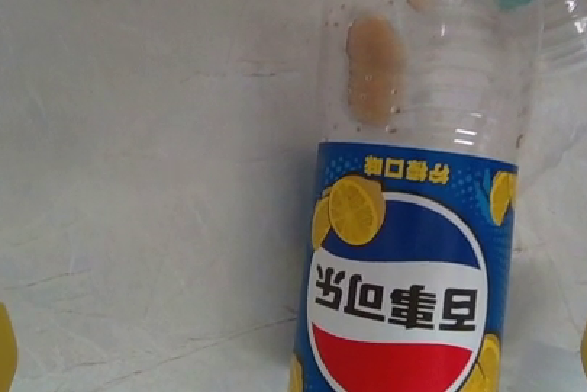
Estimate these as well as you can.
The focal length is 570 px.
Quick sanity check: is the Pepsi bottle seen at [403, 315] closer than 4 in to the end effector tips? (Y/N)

Y

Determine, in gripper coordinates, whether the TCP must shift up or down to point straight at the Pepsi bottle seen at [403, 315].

down

